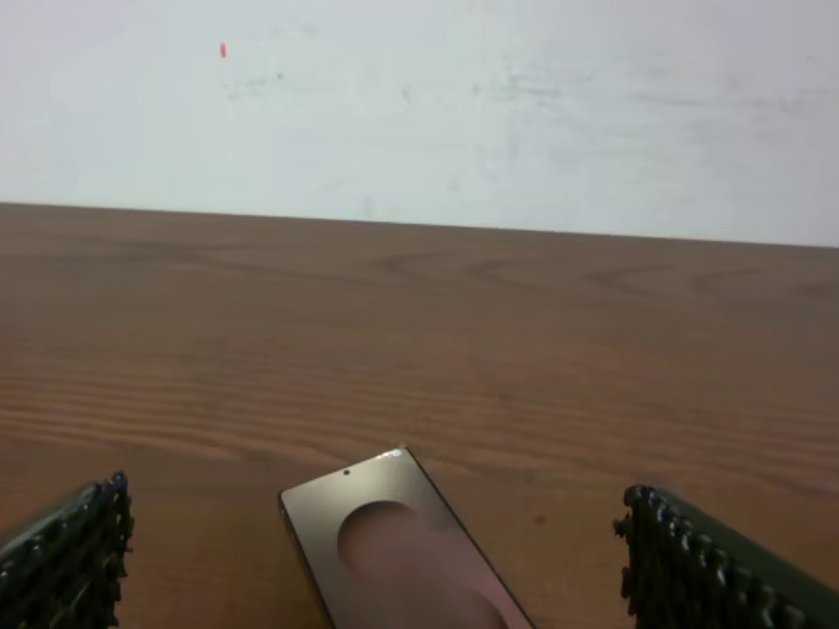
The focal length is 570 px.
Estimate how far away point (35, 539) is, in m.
0.074
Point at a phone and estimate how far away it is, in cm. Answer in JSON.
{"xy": [399, 570], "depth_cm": 25.5}
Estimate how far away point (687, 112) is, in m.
0.537
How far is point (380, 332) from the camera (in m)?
0.433
